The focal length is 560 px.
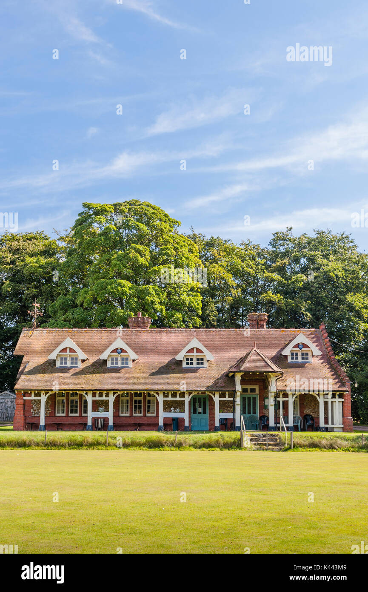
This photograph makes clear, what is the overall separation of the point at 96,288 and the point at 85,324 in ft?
10.9

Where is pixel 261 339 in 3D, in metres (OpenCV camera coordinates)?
(5.02, 2.79, 35.94)

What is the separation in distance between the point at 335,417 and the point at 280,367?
425 centimetres

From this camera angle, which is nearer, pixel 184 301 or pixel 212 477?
pixel 212 477

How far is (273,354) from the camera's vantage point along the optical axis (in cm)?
3478

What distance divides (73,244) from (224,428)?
22.1 m

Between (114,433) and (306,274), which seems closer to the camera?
(114,433)

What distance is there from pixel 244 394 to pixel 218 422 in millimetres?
2399

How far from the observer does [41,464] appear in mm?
17562

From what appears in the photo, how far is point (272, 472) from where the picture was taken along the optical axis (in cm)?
1566

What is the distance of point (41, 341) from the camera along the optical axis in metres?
35.8

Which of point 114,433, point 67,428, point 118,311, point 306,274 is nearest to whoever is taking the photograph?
point 114,433

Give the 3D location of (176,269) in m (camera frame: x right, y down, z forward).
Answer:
(-0.56, -2.05, 42.91)

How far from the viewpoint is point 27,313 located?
47844mm

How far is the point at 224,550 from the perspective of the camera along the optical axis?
788 centimetres

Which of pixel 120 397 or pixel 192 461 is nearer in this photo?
pixel 192 461

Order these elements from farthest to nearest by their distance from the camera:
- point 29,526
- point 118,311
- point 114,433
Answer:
point 118,311
point 114,433
point 29,526

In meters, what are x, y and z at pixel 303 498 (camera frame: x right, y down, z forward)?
(2.48, 4.23, 11.61)

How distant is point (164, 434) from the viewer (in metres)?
25.1

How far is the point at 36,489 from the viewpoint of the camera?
12.6 metres

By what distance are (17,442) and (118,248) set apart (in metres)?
21.3

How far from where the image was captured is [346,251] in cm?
4969

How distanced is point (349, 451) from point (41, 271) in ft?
96.3
